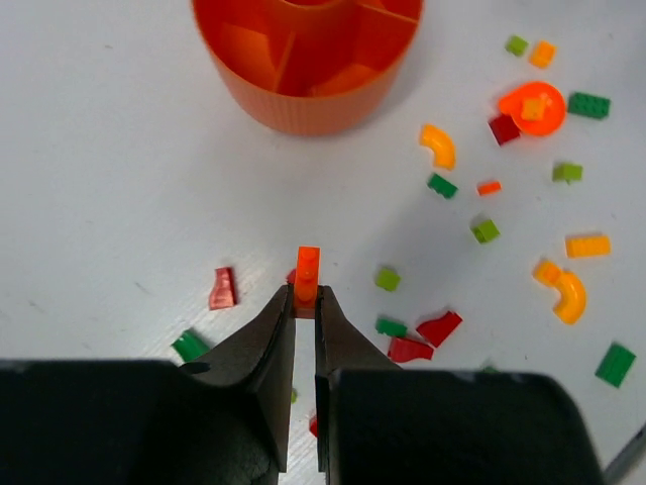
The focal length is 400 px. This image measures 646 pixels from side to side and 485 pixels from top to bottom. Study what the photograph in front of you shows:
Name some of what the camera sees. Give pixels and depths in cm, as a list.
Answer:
- bowl (304,106): 25.1 cm
- orange brick (308,265): 14.2 cm

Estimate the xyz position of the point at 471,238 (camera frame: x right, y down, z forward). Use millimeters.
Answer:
(128, -5, 336)

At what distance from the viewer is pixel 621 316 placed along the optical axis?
13.19 inches

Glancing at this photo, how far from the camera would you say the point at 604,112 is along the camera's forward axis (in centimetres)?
33.5

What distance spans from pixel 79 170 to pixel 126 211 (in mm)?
54

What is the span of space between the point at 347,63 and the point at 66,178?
0.825ft

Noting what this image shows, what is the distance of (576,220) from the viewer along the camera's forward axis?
1.113ft

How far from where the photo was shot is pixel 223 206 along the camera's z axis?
1.087ft

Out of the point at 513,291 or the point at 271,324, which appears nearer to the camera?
the point at 271,324

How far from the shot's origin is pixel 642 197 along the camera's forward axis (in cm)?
34.2

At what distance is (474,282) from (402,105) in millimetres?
164

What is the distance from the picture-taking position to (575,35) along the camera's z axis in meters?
0.350

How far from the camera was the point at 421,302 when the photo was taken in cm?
33.1

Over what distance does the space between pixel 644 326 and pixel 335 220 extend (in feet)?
0.919

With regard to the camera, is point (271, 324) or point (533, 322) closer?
point (271, 324)

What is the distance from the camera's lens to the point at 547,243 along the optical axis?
33.7 centimetres

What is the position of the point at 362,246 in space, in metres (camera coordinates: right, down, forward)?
(0.035, 0.001, 0.333)

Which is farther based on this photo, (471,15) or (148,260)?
(471,15)
